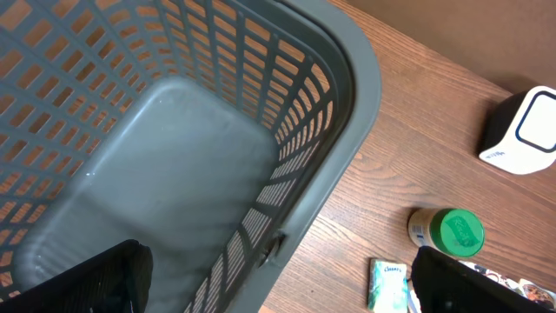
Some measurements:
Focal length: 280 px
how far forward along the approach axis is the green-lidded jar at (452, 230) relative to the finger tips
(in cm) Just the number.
23.0
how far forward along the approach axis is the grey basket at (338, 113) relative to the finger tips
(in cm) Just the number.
13.2
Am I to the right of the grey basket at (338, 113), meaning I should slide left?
no
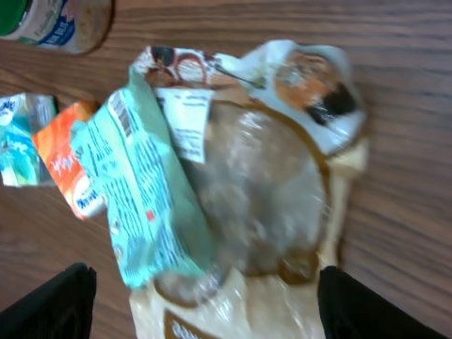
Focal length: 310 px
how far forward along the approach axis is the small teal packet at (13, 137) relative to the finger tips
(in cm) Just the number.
15.3
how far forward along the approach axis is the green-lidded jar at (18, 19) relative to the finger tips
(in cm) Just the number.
11.4
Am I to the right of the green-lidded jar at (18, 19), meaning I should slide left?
yes
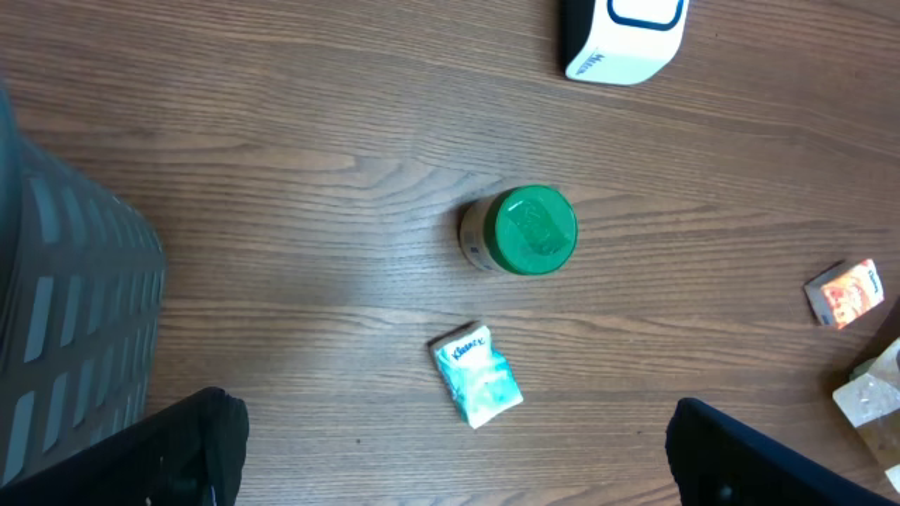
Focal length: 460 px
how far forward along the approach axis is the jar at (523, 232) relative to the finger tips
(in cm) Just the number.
22.5
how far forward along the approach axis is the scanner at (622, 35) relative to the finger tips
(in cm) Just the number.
34.3
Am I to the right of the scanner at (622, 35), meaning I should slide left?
no
